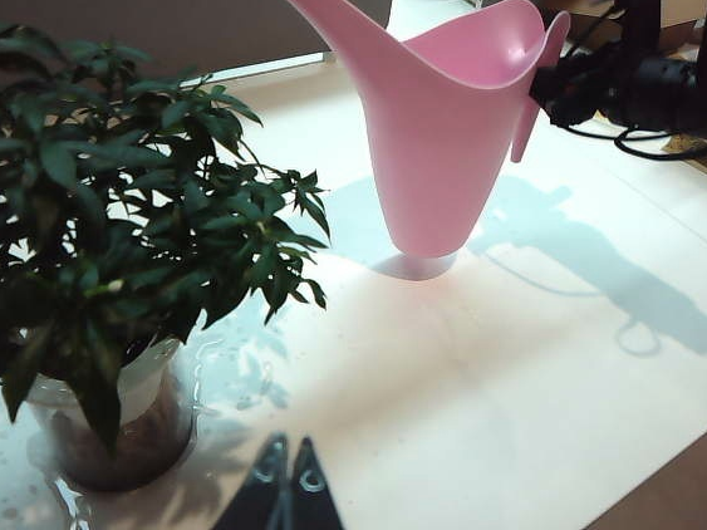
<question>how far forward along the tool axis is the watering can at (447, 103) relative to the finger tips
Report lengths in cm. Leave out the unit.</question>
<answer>35.6</answer>
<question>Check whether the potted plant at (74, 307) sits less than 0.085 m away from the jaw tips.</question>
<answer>no</answer>
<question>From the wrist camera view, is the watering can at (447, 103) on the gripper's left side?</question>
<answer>no</answer>
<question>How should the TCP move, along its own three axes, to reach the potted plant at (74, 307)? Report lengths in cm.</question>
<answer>left 7.6, then down 2.7, then forward 7.8</answer>
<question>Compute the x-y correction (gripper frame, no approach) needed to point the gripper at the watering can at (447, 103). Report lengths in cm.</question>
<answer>right 8.0, then down 4.5</answer>
